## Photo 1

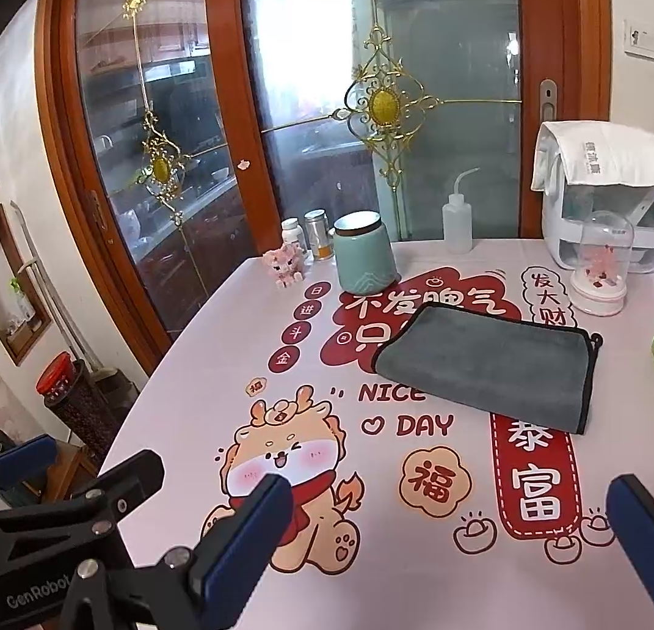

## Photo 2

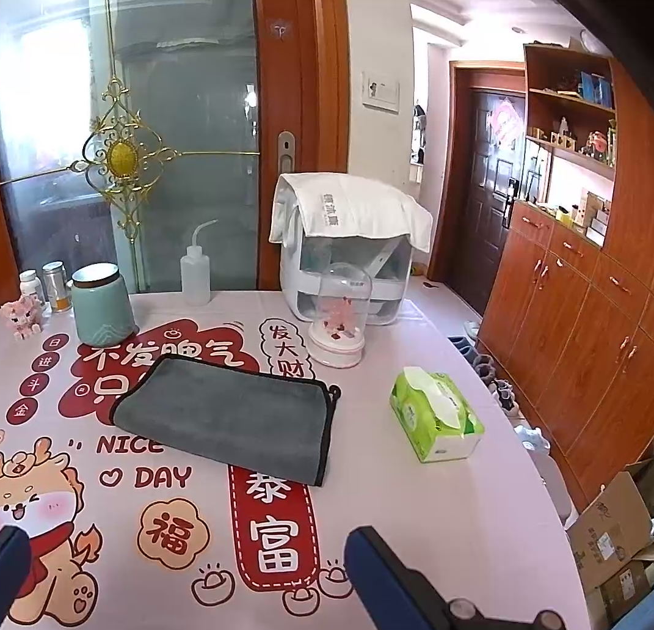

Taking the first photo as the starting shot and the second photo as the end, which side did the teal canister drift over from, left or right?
Right
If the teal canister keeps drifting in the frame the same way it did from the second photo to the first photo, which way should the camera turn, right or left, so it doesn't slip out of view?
Right
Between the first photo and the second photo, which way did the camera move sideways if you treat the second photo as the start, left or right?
Left
